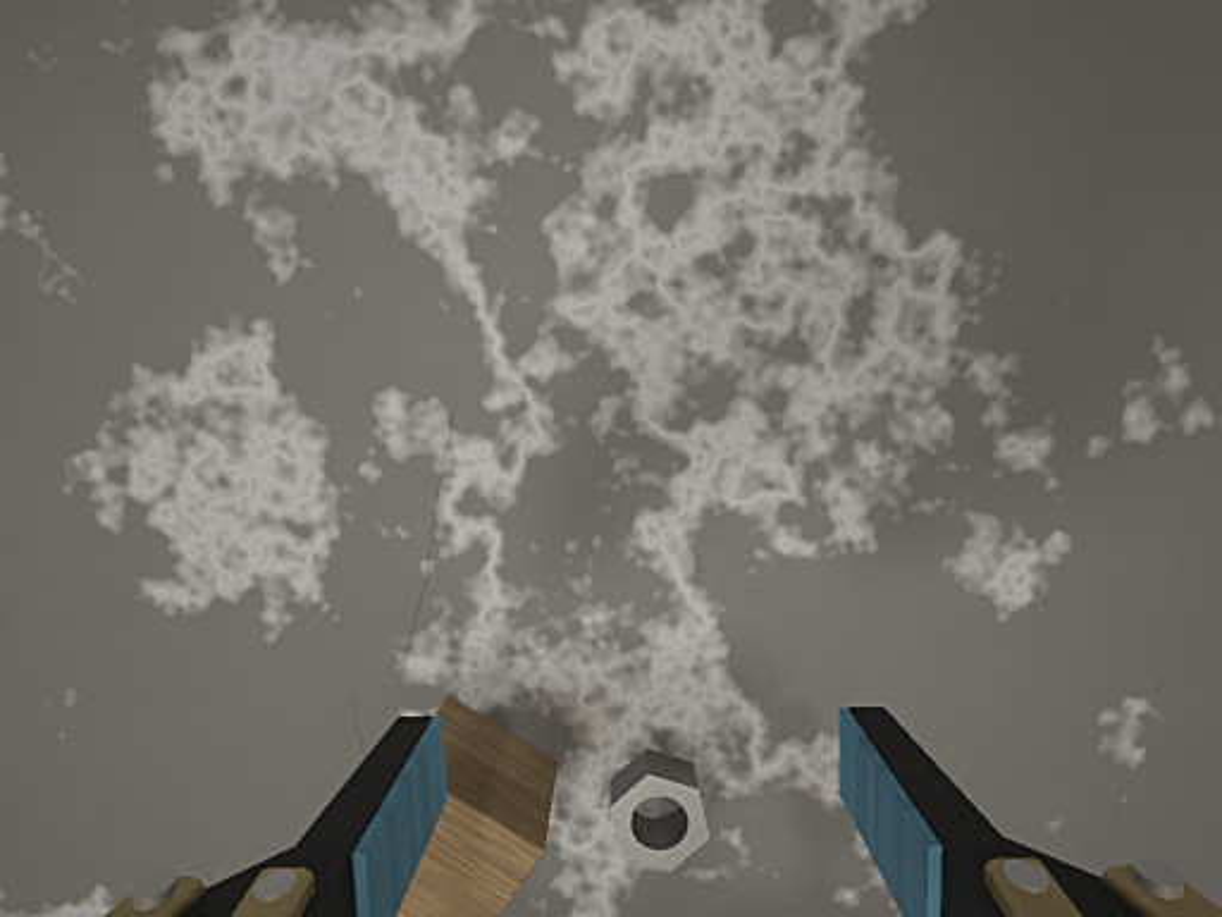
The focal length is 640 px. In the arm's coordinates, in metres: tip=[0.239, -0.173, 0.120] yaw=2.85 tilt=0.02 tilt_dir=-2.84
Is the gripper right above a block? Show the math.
Block: pixel (483, 820)
Spot straight below the gripper: (631, 629)
Gap right in the picture ≈ -0.038 m
Gap up in the picture ≈ -0.031 m
Picture right, in the arm's axes = (cos(yaw), sin(yaw)) = (cos(2.85), sin(2.85)) = (-0.958, 0.287)
Picture up, in the arm's axes = (-sin(yaw), cos(yaw)) = (-0.287, -0.958)
Move = gap right × picture right + gap up × picture up = -0.038 × (-0.958, 0.287) + (-0.031) × (-0.287, -0.958) = (0.045, 0.019) m
Goal = tip + move = (0.239, -0.173) + (0.045, 0.019) = (0.284, -0.154) m
Length of the move = √(0.045² + 0.019²) = 0.049 m
Lined up (within 0.02 m)? 0.049 ≥ 0.02, so no
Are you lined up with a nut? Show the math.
Nut: pixel (669, 829)
Spot straight below the gripper: (631, 629)
Gap right in the picture ≈ 0.009 m
Gap up in the picture ≈ -0.058 m
Picture right, in the arm's axes = (cos(yaw), sin(yaw)) = (cos(2.85), sin(2.85)) = (-0.958, 0.287)
Picture up, in the arm's axes = (-sin(yaw), cos(yaw)) = (-0.287, -0.958)
Move = gap right × picture right + gap up × picture up = 0.009 × (-0.958, 0.287) + (-0.058) × (-0.287, -0.958) = (0.008, 0.058) m
Goal = tip + move = (0.239, -0.173) + (0.008, 0.058) = (0.247, -0.115) m
Length of the move = √(0.008² + 0.058²) = 0.059 m
Lined up (within 0.02 m)? 0.059 ≥ 0.02, so no
